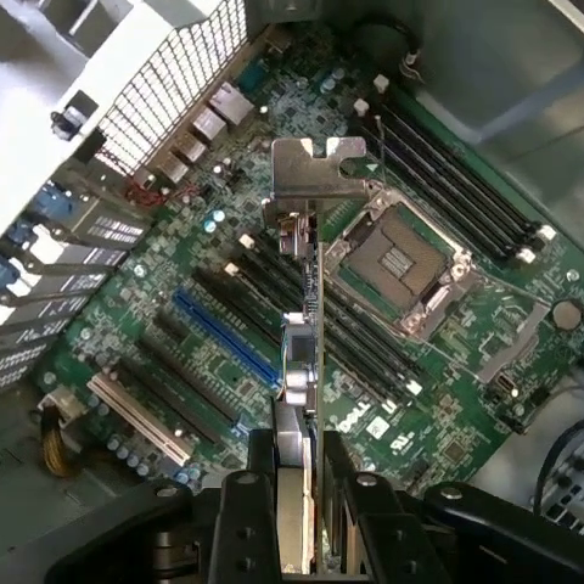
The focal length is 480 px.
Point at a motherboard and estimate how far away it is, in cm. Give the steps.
Position in the image: (464, 304)
Endpoints: (168, 197), (486, 459)
Size in pixels = √((486 - 168)² + (459 - 197)²) = 412 px
True size ≈ 28.8 cm
Distance from the camera = focal length · true size / size in pixels = 480 · 28.8 / 412 = 33.6 cm
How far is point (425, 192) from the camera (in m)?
0.322
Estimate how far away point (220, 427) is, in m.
0.335
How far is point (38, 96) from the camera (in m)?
0.342
